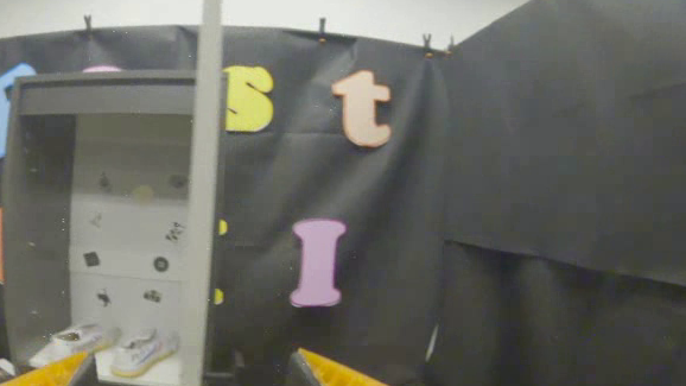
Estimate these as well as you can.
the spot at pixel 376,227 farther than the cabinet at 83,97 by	652 mm
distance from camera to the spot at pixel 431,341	1175 mm
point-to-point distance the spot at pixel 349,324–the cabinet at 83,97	1017 mm
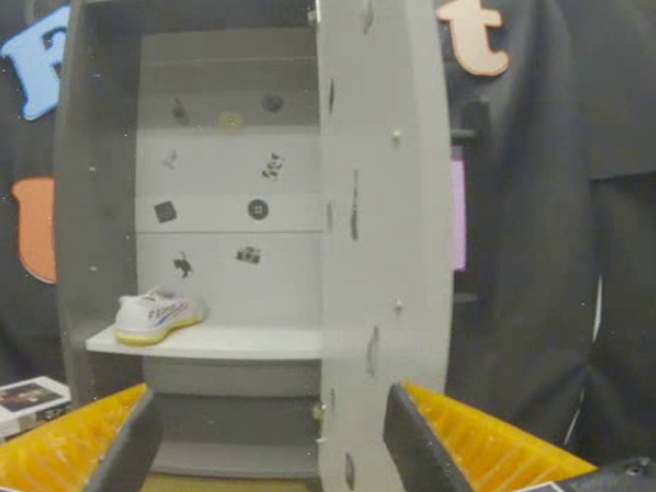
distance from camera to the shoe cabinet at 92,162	585 mm
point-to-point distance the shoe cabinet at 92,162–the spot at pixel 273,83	380 mm
